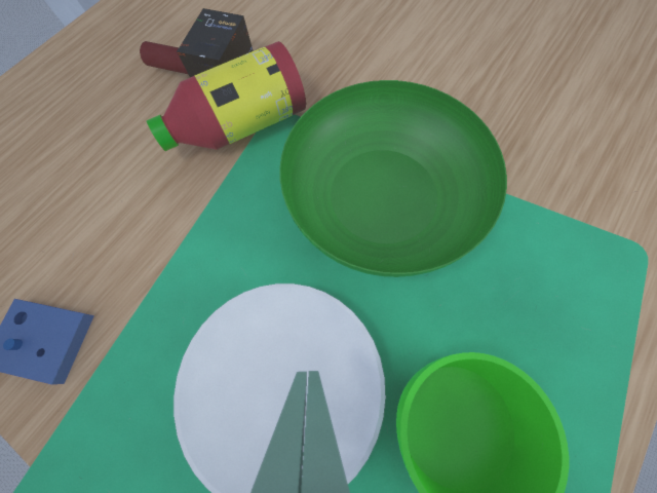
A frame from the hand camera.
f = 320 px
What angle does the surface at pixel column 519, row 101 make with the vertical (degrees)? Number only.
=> 90
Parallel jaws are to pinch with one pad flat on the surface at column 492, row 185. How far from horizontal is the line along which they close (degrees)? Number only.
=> 22
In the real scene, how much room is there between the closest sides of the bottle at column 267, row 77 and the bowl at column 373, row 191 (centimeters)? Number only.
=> 3
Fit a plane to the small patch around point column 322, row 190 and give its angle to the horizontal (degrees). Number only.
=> 26
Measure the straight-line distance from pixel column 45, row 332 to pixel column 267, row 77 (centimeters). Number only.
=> 28
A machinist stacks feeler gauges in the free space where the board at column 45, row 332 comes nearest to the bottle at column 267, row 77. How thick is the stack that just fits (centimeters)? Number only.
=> 16
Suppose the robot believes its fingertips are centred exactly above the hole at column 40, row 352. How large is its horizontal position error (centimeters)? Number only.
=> 22
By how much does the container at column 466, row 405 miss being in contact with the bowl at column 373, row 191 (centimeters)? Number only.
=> 6
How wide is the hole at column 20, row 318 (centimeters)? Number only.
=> 1
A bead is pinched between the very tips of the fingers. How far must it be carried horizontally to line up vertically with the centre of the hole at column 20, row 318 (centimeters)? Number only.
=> 25
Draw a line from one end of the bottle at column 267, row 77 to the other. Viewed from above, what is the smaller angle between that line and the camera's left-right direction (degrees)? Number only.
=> 29
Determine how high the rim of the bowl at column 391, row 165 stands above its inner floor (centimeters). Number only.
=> 5
